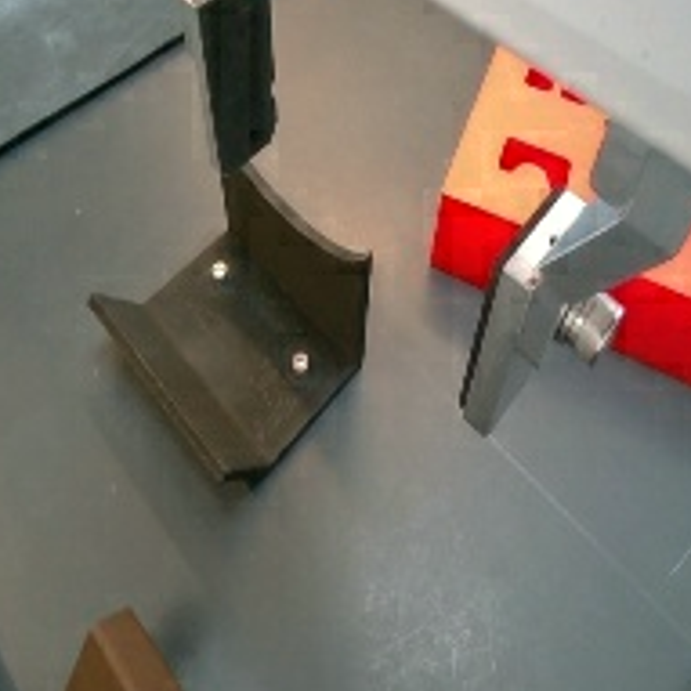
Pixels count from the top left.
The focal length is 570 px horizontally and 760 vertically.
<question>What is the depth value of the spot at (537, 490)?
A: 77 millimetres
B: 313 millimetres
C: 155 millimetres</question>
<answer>B</answer>
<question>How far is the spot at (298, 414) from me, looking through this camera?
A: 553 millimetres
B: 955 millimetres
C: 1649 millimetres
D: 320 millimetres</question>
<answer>D</answer>
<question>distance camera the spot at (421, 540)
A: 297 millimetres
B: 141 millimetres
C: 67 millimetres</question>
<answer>A</answer>
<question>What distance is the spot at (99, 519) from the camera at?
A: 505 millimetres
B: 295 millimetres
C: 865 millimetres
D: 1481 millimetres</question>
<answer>B</answer>
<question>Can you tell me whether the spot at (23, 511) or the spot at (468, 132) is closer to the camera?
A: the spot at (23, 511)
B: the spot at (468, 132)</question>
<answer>A</answer>
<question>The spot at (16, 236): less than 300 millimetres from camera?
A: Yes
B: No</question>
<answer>B</answer>
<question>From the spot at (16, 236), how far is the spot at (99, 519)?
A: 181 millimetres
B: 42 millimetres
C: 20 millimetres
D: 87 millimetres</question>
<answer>A</answer>
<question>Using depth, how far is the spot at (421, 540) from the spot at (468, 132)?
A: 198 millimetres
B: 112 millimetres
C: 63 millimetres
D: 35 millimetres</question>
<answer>A</answer>
